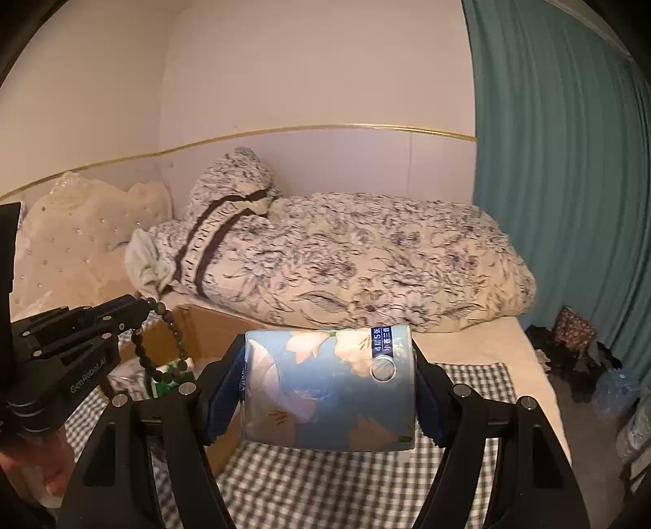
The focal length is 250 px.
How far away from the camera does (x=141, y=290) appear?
715mm

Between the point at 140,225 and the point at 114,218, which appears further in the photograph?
the point at 140,225

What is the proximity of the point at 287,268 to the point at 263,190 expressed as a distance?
1.649ft

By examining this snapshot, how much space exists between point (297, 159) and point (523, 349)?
129.2cm

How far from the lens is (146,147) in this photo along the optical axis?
1.338 metres

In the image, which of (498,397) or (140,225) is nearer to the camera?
(498,397)

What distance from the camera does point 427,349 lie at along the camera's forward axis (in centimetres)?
54.5

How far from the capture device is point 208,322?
18.13 inches

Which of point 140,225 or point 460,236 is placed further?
point 140,225

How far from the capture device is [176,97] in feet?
4.125

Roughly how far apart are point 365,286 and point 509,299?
42.1 cm

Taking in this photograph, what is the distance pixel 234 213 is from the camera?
0.737 meters

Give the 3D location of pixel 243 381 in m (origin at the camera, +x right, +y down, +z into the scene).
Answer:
(-0.034, 0.046, 0.096)

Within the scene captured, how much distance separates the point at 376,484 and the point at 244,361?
34.4 centimetres

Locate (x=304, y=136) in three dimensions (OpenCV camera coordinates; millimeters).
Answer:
(-110, -721, 1181)

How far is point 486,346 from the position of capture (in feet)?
1.704

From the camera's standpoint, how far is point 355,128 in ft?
3.596

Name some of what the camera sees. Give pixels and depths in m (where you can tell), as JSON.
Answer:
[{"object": "box", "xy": [195, 330], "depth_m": 0.491}, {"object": "blue flowered tissue pack", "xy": [330, 391], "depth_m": 0.090}, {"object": "bracelet", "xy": [162, 341]}]
